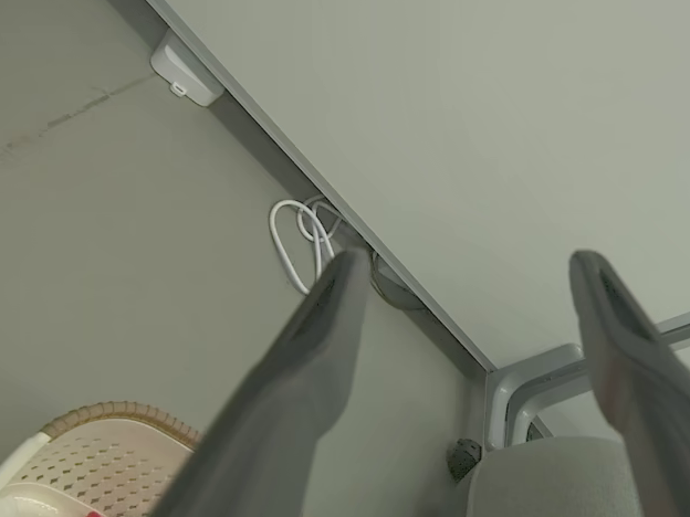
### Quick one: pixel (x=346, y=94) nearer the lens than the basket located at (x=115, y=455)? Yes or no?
no

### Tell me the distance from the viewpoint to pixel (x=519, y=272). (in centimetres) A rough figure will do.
82

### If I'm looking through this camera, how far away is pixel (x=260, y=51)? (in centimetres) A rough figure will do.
73

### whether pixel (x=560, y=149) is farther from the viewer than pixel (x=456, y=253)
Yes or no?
no

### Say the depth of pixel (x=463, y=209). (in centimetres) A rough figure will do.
78

